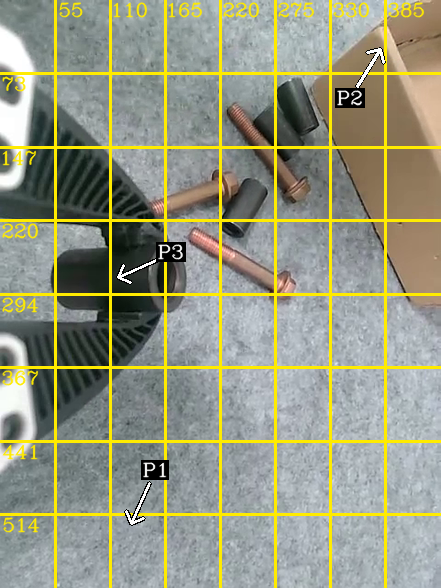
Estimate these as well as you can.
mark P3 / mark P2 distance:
23.0 cm
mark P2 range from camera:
24.7 cm
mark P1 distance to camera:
23.2 cm
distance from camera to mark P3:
11.7 cm
